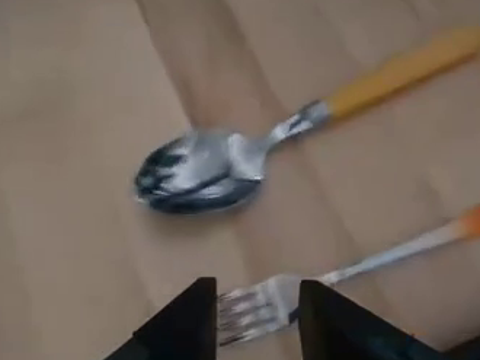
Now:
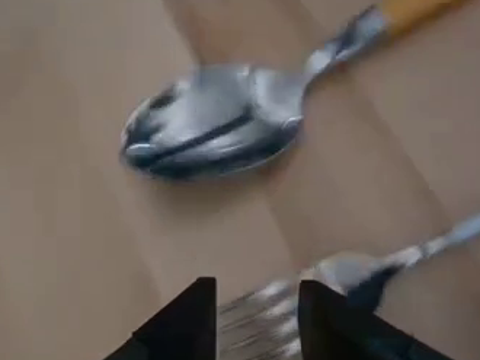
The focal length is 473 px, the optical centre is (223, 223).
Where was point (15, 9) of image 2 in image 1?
[48, 62]
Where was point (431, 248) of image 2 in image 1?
[347, 273]
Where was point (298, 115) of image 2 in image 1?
[262, 173]
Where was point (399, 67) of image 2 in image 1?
[336, 143]
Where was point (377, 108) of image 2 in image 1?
[318, 171]
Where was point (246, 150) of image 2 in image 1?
[224, 197]
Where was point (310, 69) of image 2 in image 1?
[271, 139]
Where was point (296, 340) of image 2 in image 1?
[251, 330]
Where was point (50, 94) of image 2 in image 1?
[74, 133]
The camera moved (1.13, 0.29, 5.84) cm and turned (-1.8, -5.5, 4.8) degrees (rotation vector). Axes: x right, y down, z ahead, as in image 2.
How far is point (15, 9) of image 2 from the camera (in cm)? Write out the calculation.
Match in image 1: (48, 62)
Lens distortion: small
With the camera's turn undone = (48, 62) rotated by (1.8, 5.5, -4.8) degrees = (83, 64)
Disparity in x = 83 - 15 = 68 px
Pixels from centre = 83 - 223 = -140 px
Depth = (focal length * move right - pixels from centre * move ahead) / disparity = (473 * 1.13 - (-140) * 5.84) / 68 = (534.49 - (-817.6)) / 68 = 1352.09 / 68 = 19.9 cm
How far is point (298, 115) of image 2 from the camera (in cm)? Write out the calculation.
Match in image 1: (262, 173)
Lens distortion: small
With the camera's turn undone = (262, 173) rotated by (1.8, 5.5, -4.8) degrees = (303, 152)
Disparity in y = 152 - 115 = 37 px
Pixels from centre = 152 - 223 = -71 px
Depth = (focal length * move down - pixels from centre * move ahead) / disparity = (473 * 0.29 - (-71) * 5.84) / 37 = (137.17 - (-414.64)) / 37 = 551.81 / 37 = 14.9 cm
